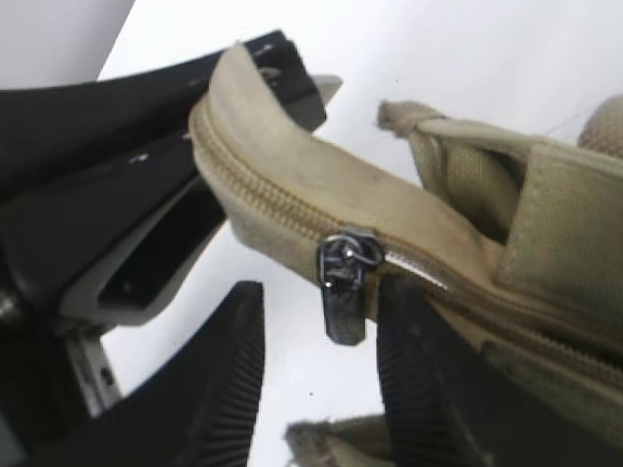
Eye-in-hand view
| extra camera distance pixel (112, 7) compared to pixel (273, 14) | 0.144 meters. |
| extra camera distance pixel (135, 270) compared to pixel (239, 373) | 0.037 meters. |
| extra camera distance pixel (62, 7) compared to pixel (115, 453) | 0.481 meters. |
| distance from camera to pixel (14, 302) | 0.106 meters. |
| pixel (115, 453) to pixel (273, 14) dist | 0.408 meters. |
